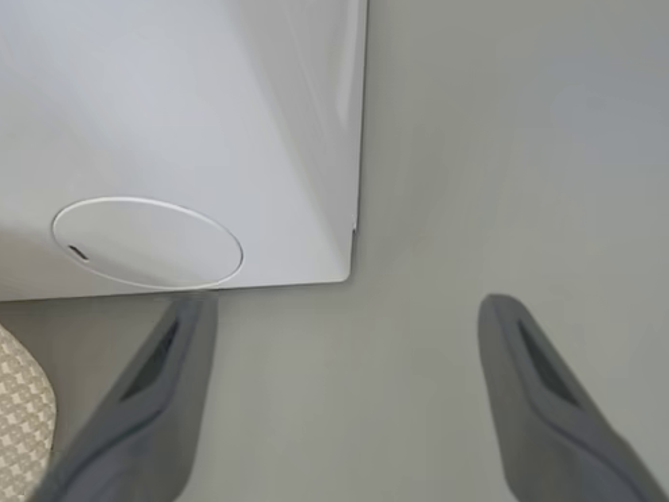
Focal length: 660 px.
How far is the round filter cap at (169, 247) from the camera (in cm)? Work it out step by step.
Actual size ≈ 10.6 cm
Endpoints: (51, 224), (240, 262)
Size in the image = √((240 − 51)² + (262 − 224)²) = 193 px
Distance = focal length × actual size ÷ size in the image = 660 × 10.6 ÷ 193 = 36.2 cm
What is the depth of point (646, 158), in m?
0.423
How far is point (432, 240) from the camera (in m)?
0.428
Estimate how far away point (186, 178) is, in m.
0.314
